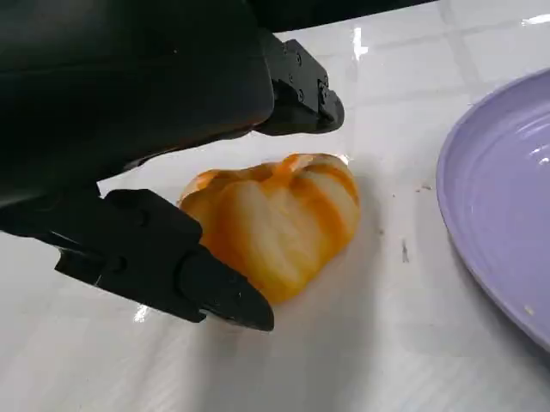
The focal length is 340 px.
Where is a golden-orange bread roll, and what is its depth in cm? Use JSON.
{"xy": [276, 221], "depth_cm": 14.7}
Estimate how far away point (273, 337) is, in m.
0.156
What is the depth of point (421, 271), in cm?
15.7
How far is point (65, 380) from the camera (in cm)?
17.1
